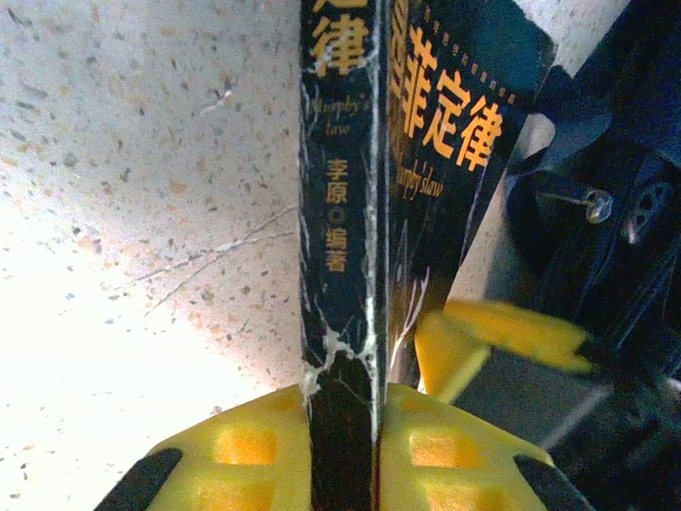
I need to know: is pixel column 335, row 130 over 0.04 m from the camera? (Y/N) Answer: Y.
